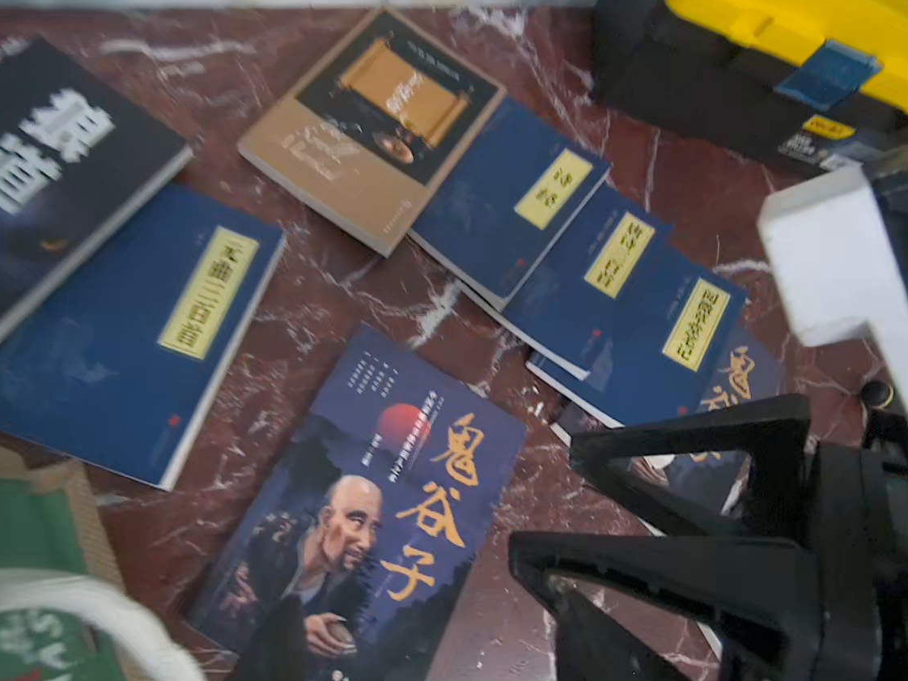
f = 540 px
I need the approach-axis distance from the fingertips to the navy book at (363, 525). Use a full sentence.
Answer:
In the pointing direction, the distance still to close between the jaws and the navy book at (363, 525) is 7.9 inches.
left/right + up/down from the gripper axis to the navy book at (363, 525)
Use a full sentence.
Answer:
The alignment correction needed for the navy book at (363, 525) in the tool frame is 1.7 inches left and 7.8 inches down.
